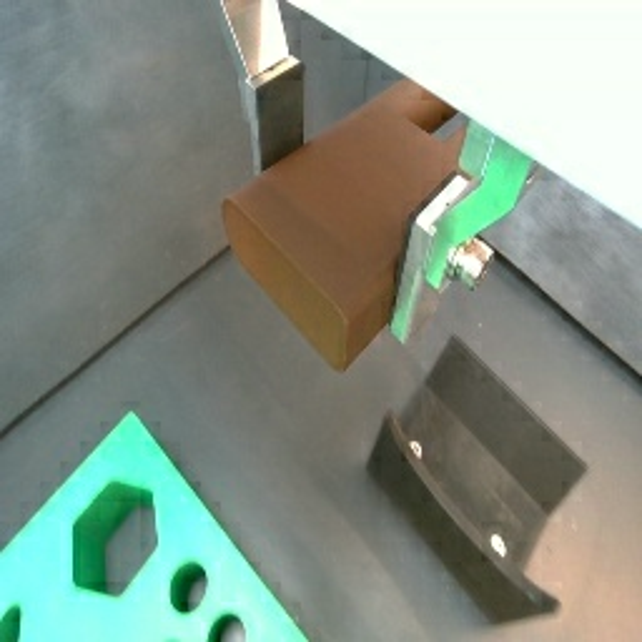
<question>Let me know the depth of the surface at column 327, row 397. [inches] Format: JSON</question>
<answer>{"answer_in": 13.3}</answer>
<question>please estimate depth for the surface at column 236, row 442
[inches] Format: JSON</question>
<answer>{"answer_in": 12.5}</answer>
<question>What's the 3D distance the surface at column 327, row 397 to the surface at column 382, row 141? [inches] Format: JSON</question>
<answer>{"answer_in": 8.1}</answer>
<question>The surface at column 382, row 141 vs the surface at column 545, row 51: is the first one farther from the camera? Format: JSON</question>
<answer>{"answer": true}</answer>
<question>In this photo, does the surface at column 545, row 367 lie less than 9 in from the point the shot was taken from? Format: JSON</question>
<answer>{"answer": false}</answer>
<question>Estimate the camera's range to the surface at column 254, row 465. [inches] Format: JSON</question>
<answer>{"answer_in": 12.2}</answer>
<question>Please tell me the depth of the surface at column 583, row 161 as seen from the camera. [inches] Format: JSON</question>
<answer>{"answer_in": 2.4}</answer>
